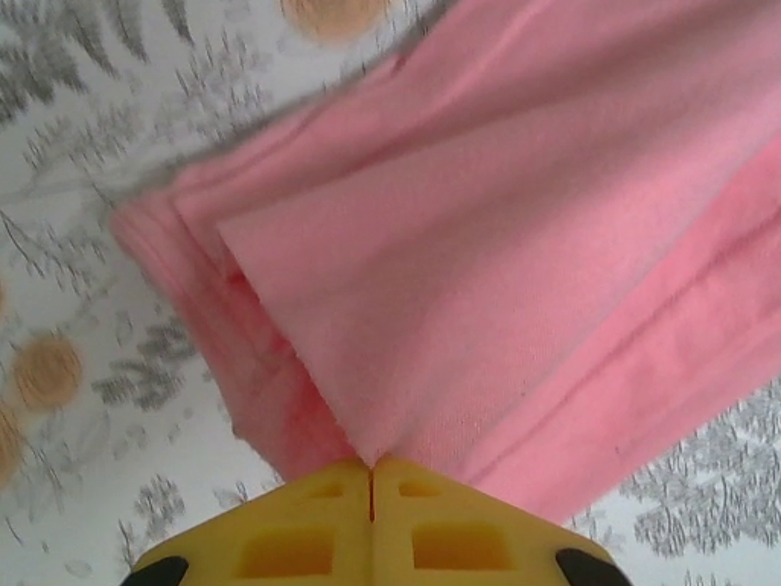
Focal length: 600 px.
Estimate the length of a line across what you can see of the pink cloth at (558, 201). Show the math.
Actual size ≈ 15.6 cm
Edge pixels: (440, 22), (703, 420)
Size in pixels = √((703 - 440)² + (420 - 22)²) = 477 px
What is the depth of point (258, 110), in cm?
21.1
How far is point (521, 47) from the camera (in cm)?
19.5
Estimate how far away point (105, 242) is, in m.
0.217
